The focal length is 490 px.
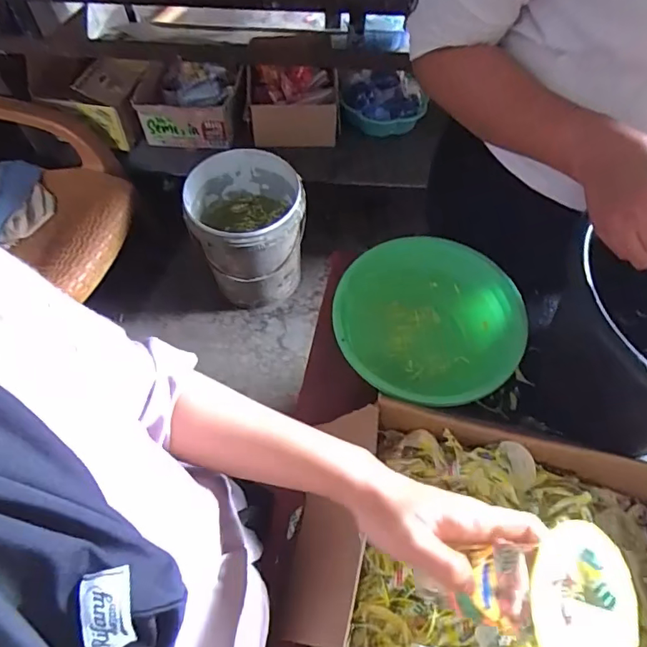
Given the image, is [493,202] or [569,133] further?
[493,202]

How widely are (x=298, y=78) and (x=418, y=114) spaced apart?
0.35 m

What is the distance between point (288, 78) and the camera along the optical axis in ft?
4.52

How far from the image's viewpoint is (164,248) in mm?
1566

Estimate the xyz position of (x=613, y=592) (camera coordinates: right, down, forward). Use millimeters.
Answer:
(154, 143, 259)

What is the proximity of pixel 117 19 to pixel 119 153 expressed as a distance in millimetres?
1062

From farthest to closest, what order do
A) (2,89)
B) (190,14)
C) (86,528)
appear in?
(190,14) → (2,89) → (86,528)

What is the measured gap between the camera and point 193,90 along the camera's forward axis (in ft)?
4.52

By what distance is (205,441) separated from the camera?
14.44 inches

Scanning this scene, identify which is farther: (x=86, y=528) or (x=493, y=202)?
(x=493, y=202)

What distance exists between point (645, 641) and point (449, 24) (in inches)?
25.54

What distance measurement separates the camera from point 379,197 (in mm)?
1448

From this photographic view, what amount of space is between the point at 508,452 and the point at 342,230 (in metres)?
1.13

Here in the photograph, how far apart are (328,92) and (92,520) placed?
4.575 feet

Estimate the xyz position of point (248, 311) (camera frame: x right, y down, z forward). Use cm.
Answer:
(-22.8, -3.5, 147.7)

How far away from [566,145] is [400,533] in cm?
38.6

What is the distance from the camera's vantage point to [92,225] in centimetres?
124.5

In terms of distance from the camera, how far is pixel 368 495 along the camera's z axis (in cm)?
31.4

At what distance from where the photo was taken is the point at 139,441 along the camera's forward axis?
31.2cm

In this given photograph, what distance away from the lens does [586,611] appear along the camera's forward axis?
0.826ft

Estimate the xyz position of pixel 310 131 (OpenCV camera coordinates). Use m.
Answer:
(-0.037, -0.528, 1.341)

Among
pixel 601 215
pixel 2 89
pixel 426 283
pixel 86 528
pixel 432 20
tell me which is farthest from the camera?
pixel 2 89

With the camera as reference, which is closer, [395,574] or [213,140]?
[395,574]
